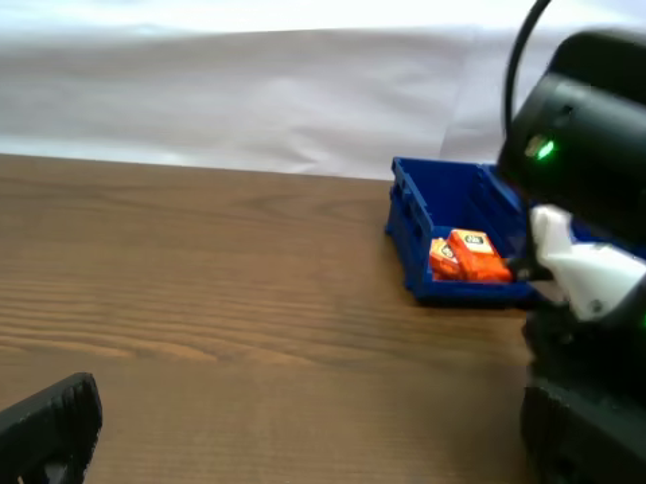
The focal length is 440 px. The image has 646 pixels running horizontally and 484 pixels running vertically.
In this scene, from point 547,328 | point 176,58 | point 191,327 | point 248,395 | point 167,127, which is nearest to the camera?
point 547,328

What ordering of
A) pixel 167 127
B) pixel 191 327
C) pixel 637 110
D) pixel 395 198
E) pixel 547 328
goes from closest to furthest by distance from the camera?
1. pixel 637 110
2. pixel 547 328
3. pixel 191 327
4. pixel 395 198
5. pixel 167 127

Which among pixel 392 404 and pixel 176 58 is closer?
pixel 392 404

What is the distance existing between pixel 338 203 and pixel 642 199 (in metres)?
0.412

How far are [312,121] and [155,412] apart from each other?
1.315ft

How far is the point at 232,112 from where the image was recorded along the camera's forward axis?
0.550 metres

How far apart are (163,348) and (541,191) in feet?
0.889

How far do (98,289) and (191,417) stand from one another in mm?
159

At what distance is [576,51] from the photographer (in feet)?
0.511

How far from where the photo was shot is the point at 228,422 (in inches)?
10.82

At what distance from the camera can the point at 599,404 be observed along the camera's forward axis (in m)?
0.189

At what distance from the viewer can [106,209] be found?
1.572 ft

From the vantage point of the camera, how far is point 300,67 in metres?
0.524

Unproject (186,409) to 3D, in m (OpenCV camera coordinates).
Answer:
(-0.089, 0.109, 0.279)

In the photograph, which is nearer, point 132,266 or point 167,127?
point 132,266

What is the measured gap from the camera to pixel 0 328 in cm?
31.6

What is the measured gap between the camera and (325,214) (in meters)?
0.524

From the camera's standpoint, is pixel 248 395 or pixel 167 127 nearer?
pixel 248 395

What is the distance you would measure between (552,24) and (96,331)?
22.62 inches

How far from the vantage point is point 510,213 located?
0.405 meters

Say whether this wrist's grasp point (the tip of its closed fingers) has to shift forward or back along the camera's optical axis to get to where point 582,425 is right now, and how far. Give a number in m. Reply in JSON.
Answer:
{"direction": "back", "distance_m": 0.021}

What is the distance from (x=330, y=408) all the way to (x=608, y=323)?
0.567ft

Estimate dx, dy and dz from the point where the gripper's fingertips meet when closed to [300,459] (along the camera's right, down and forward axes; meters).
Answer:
(-0.009, 0.094, 0.163)

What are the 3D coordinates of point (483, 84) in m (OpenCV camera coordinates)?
(0.197, -0.194, 0.544)

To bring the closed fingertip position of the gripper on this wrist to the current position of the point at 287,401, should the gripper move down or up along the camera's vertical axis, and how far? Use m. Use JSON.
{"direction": "down", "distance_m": 0.072}

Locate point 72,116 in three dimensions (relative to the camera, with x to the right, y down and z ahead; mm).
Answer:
(-327, -164, 550)

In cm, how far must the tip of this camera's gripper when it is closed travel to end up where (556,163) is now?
12.5
